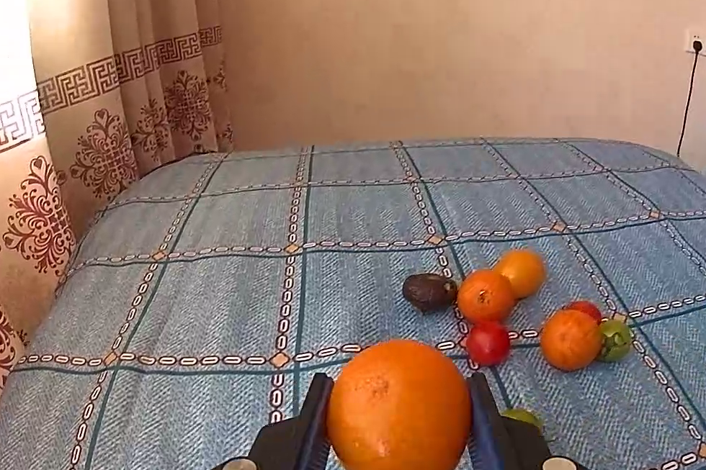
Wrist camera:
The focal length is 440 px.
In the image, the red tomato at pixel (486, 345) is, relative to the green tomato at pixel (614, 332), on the left.
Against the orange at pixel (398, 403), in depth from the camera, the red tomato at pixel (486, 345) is farther.
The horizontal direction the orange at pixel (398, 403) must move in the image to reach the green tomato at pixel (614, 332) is right.
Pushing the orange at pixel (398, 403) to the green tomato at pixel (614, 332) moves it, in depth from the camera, farther
